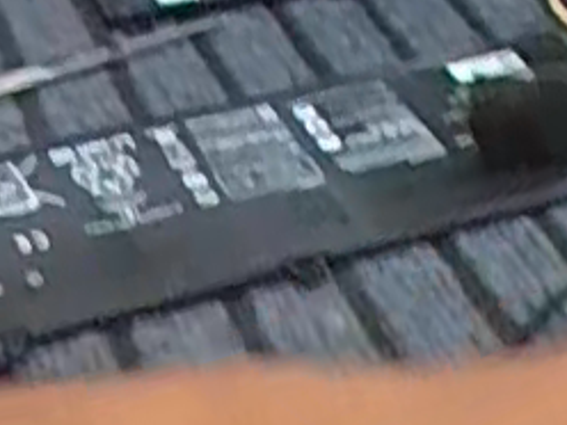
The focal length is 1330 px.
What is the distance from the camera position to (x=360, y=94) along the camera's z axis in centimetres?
47.5

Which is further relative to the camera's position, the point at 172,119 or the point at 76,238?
the point at 172,119

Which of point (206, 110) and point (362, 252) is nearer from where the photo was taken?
point (362, 252)

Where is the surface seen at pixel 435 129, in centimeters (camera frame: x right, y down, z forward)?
(5.2, -2.9, 46.2)

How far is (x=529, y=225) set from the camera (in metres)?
0.430

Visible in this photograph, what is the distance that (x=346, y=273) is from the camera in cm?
41.1

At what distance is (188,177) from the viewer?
0.430 m

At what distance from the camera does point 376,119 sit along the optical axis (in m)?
0.464

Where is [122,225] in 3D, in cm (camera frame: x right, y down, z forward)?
(-5.0, 0.4, 41.4)

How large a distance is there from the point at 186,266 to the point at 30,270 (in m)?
0.046

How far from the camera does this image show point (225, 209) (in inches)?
16.67

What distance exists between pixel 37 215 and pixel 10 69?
0.095 m

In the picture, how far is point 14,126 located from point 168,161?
0.056 metres

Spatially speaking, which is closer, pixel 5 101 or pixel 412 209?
pixel 412 209

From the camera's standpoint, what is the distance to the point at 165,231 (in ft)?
1.359

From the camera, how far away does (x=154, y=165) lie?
44.1 centimetres

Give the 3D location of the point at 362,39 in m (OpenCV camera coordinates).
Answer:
(0.030, -0.065, 0.505)

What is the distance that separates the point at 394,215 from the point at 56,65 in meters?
0.153

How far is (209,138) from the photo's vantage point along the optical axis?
451mm

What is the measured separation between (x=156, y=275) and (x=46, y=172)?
64 millimetres

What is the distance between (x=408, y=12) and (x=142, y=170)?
15.2cm
